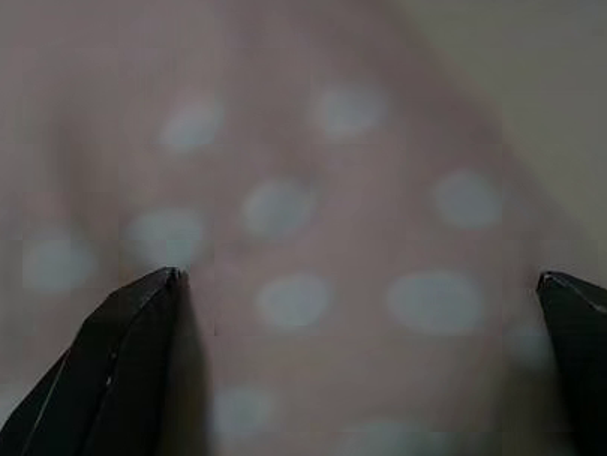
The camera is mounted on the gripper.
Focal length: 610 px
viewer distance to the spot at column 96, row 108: 13.1 centimeters
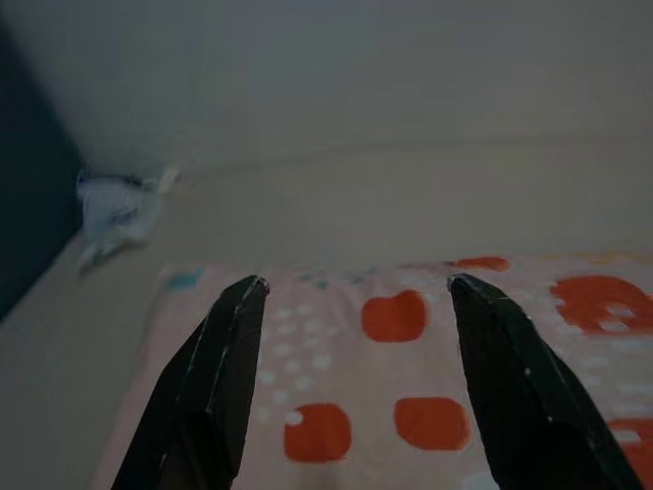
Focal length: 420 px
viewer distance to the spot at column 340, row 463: 28.0 centimeters
